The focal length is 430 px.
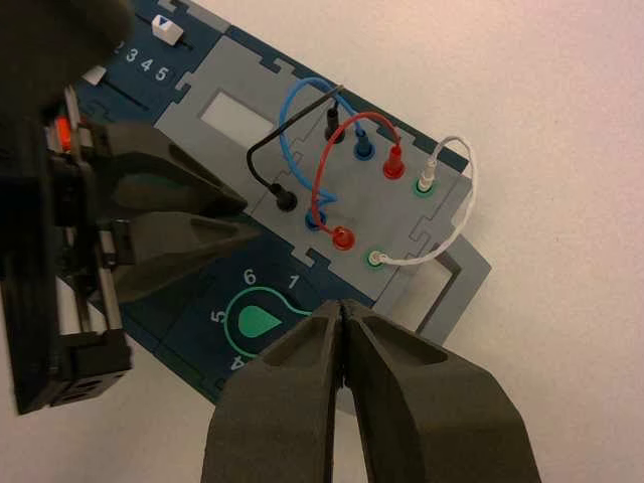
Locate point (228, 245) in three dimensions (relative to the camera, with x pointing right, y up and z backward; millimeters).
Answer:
(-45, -2, -206)

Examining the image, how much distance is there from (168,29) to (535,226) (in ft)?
1.034

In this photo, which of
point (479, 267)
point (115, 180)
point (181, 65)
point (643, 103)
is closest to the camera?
point (115, 180)

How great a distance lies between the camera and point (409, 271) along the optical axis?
26.5 centimetres

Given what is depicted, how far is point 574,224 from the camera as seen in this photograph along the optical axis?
0.341m

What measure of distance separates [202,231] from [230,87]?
151 millimetres

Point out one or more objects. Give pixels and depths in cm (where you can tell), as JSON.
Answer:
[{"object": "white wire", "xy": [474, 189]}, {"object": "knob", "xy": [258, 321], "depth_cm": 24.7}]

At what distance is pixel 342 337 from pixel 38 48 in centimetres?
10.3

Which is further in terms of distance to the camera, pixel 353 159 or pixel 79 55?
pixel 353 159

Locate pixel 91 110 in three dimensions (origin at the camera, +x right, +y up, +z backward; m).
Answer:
(-0.168, 0.096, -0.308)

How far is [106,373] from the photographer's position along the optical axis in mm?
136

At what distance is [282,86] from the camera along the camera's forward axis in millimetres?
296

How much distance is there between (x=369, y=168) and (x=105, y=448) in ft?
1.018

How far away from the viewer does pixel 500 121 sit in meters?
0.363

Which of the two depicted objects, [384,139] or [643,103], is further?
[643,103]

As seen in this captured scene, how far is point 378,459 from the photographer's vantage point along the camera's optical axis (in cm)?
10.3

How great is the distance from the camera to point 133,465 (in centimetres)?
34.4

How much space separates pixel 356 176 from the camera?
0.914 ft
